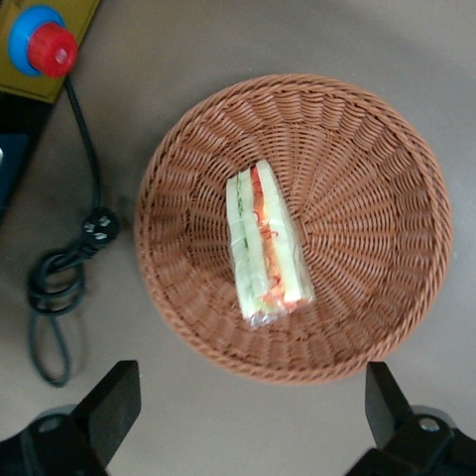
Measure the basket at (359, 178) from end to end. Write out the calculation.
Actual span ≈ 28.7 cm
Endpoints: (140, 198), (447, 259)
Span in the image = √((447 - 140)² + (259 - 198)²) = 313 px
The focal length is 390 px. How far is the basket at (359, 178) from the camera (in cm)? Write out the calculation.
Depth = focal length × actual span / span in the image = 390 × 28.7 / 313 = 35.8 cm
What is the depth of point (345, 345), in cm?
39.0
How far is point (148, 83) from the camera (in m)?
0.39
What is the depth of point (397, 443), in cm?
9.7
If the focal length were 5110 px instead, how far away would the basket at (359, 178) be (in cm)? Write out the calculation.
Depth = focal length × actual span / span in the image = 5110 × 28.7 / 313 = 468.6 cm
